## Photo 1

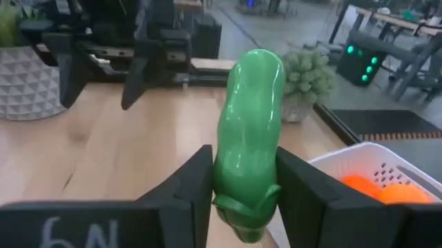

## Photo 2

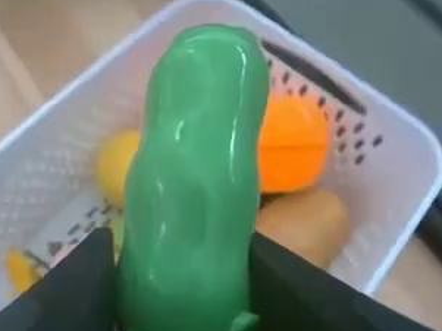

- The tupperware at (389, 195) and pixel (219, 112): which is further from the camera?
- The tupperware at (389, 195).
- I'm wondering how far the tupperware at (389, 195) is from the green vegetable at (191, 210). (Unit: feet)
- Roughly 0.6 ft.
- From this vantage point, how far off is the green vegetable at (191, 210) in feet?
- Roughly 0.3 ft.
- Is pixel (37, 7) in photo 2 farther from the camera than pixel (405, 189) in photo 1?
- Yes.
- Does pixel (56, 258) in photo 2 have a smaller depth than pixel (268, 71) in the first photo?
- No.
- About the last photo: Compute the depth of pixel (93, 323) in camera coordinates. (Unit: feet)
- Roughly 0.2 ft.
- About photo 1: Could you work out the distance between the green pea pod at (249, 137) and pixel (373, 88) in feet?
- Roughly 11.7 ft.
